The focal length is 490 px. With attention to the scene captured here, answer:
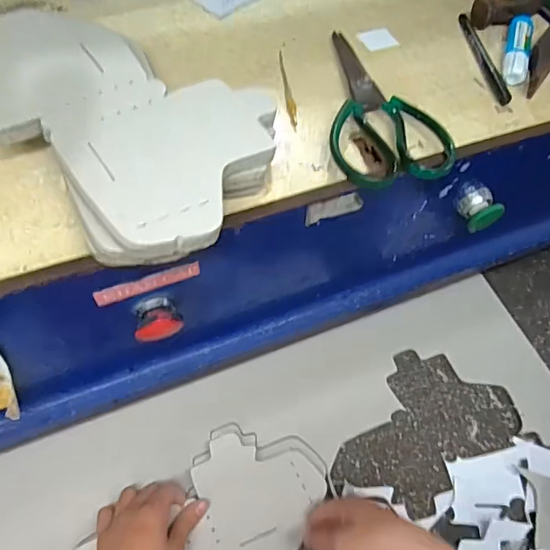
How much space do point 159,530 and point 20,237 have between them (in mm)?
313

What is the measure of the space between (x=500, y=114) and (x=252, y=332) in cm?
32.0

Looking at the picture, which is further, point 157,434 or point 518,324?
point 518,324

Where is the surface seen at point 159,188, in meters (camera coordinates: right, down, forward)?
(-0.077, -0.058, 0.329)

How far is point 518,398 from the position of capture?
64.3 centimetres

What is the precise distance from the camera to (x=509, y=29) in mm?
513

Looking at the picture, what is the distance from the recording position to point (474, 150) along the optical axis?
1.375 feet

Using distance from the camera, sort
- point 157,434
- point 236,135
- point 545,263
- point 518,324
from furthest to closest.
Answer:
point 545,263 > point 518,324 > point 157,434 > point 236,135

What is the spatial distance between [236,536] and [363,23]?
1.854 ft

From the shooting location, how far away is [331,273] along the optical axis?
1.703 feet

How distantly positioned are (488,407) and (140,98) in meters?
0.557

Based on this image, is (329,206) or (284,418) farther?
(284,418)

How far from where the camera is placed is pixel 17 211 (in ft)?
1.203

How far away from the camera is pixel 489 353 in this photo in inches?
26.50

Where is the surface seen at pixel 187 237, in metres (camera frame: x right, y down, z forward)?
(-0.055, -0.023, 0.307)

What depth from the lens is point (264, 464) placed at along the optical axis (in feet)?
1.871

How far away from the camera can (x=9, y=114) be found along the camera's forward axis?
1.177 ft

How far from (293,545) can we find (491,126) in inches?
18.69

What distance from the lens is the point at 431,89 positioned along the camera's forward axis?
0.468 meters

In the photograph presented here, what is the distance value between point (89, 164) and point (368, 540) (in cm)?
39.0

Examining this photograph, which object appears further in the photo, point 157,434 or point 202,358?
point 157,434

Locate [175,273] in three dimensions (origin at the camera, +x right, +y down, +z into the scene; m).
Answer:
(-0.077, -0.002, 0.382)

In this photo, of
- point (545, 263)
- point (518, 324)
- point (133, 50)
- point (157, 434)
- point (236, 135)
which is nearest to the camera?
point (236, 135)
